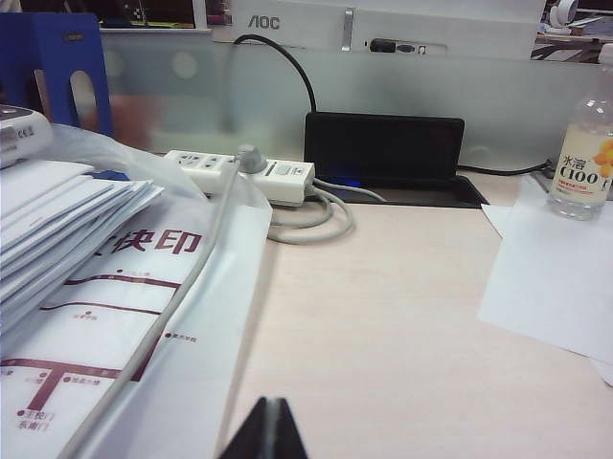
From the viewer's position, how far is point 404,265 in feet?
1.43

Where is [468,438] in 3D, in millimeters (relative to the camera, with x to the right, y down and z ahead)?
(94, 127, 267)

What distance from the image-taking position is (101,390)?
263 millimetres

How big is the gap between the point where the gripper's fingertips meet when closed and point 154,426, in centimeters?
19.7

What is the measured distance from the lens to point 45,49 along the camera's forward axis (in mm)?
496

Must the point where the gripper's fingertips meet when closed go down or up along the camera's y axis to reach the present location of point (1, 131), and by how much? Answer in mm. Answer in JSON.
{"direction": "up", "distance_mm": 126}

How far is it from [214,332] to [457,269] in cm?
24.8

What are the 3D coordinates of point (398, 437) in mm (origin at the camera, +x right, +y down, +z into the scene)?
(51, 126, 266)

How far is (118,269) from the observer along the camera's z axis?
35.7cm

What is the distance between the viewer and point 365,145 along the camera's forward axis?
2.100 feet

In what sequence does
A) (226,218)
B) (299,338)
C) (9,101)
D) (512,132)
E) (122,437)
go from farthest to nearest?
(512,132)
(9,101)
(226,218)
(299,338)
(122,437)

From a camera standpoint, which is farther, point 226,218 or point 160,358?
point 226,218

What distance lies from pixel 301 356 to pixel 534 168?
54.5 cm

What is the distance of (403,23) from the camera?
2.456 feet

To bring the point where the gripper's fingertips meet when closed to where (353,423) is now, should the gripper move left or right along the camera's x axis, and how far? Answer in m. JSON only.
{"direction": "right", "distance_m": 0.034}

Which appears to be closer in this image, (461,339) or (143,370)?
(143,370)

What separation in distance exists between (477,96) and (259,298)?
477 mm

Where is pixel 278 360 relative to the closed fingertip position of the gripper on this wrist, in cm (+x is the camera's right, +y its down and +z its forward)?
(-1.7, 5.7, 22.2)

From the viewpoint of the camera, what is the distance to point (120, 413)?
259mm

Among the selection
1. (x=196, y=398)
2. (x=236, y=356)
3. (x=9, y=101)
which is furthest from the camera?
(x=9, y=101)

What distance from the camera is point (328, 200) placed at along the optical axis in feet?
1.81

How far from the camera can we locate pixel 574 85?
64.2cm

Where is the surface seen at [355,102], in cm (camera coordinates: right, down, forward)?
(6.2, -19.4, 65.9)

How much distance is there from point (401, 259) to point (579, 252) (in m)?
0.20

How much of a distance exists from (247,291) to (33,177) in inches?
8.51

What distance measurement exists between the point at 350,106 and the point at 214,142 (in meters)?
0.22

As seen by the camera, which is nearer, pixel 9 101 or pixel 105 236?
pixel 105 236
